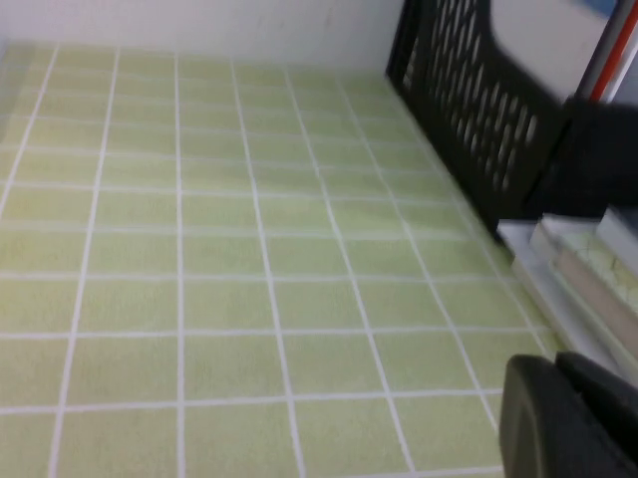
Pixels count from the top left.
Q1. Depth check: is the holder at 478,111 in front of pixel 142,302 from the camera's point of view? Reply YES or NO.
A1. NO

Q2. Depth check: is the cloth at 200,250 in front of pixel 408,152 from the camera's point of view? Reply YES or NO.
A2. YES

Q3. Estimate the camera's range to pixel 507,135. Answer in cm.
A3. I'd estimate 41.4 cm.

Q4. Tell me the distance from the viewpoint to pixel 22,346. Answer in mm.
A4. Around 288 mm.

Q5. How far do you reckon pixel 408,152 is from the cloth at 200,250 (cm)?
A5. It comes to 21.6 cm.

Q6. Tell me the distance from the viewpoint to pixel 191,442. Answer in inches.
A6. Depth: 10.4 in.

